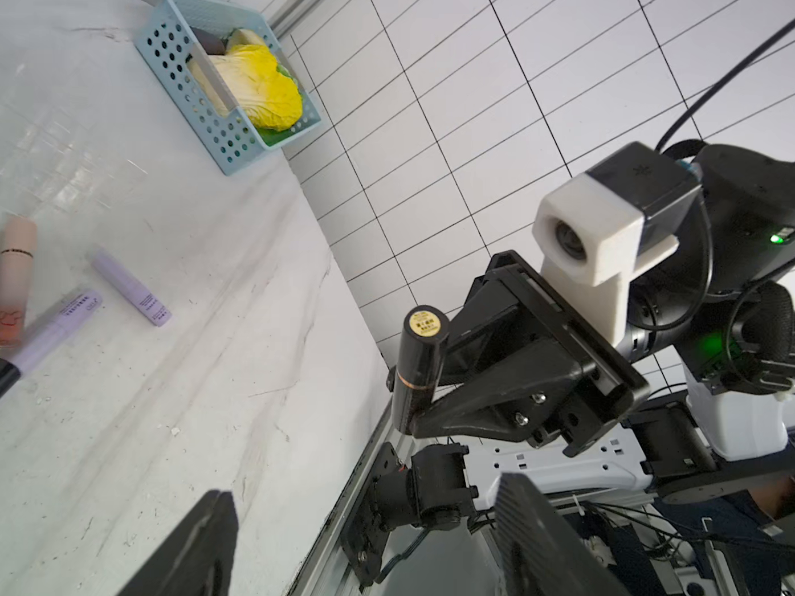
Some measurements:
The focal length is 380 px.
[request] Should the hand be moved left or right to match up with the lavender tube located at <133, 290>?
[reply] Left.
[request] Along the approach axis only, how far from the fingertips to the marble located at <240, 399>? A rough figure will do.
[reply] 26 cm.
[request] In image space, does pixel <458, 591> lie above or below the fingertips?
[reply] Below.
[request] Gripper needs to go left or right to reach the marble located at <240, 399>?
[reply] Left.
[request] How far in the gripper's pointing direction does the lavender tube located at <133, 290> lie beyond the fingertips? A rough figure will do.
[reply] 25 cm.
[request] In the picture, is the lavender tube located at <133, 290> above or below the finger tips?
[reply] Above.
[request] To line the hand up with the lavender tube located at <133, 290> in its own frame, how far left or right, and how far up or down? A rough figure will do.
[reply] 19 cm left, 8 cm down.
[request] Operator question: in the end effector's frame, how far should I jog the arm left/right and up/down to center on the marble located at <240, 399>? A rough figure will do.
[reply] 11 cm left, 21 cm down.
